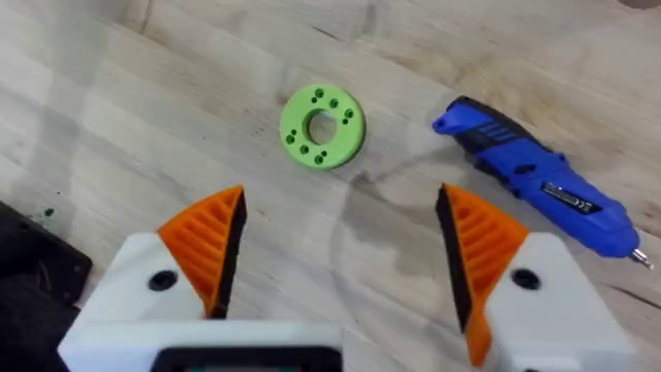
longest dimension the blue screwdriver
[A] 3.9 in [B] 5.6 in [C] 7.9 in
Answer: C
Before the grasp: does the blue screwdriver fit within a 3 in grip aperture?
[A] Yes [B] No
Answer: A
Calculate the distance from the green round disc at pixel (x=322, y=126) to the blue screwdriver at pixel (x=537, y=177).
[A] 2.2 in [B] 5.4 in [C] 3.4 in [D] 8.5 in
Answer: D
